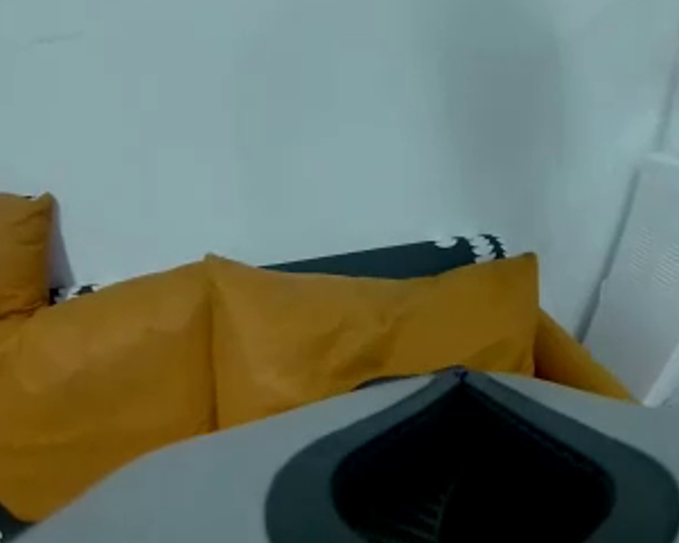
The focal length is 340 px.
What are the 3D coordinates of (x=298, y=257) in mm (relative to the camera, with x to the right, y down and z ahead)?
(-69, -22, 598)

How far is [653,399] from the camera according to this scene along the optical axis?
2.422 ft

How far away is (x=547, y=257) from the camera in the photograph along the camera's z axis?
0.713 meters

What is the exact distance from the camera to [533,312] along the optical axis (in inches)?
19.64

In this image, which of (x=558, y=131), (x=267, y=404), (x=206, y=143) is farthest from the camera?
(x=558, y=131)

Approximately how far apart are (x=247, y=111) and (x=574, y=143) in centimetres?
61.9

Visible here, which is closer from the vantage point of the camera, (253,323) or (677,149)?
(253,323)

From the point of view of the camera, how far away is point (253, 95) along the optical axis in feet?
1.466

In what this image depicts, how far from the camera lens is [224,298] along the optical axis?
0.403 metres

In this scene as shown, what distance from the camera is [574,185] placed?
611 mm

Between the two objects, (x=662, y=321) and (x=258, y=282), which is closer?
(x=258, y=282)

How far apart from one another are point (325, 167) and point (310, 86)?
124mm

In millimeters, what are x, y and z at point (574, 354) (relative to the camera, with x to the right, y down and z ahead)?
(387, 160, 493)

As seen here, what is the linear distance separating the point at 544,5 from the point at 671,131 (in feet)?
1.646

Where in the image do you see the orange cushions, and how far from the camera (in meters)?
[177, 341], 0.426 meters

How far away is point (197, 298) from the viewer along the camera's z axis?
1.407ft

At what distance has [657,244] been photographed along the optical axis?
0.582 meters

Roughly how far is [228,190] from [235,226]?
0.194 ft
